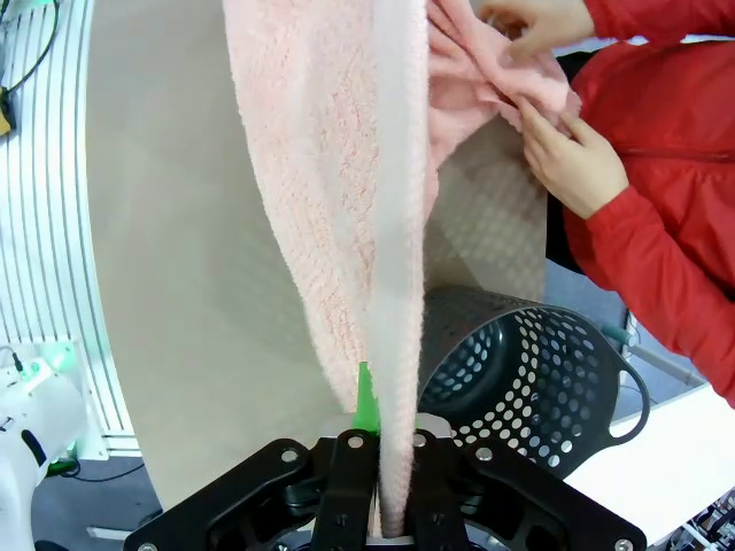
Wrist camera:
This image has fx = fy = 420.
Input: From the camera's point of view, is the point at (95,235) or the point at (80,203) farther away? Answer in a sentence.
Output: Comparing the point at (95,235) and the point at (80,203), the more distant object is the point at (80,203).
Input: So how far away from us is the point at (686,31) in this picture, in cm? Answer in a sentence.
Output: The z-distance from the camera to the point at (686,31) is 30.2 cm.
Input: Can you tell me which is farther away, the point at (611,305) or the point at (687,255)? Answer in a sentence.
Output: From the camera's viewpoint, the farther of the point at (611,305) and the point at (687,255) is the point at (611,305).
Input: What is the direct line distance between the point at (80,203) and the point at (683,246), in cm? Answer in a sentence.
Output: The estimated distance from the point at (683,246) to the point at (80,203) is 82.5 cm.
Input: What's the camera's distance to the point at (683,246), in cm? Answer in a sentence.
Output: The point at (683,246) lies at roughly 36.3 cm from the camera.
Input: Along the viewing direction, how far away is the point at (165,79), in cm? Answer in a sentence.
Output: Seen from the camera, the point at (165,79) lies at a depth of 40.7 cm.
Input: how far is the point at (687,255) from the point at (165,79) in real life
I need it in cm. Answer in a sentence.
Output: Measured point to point, the point at (165,79) and the point at (687,255) are 62.6 cm apart.
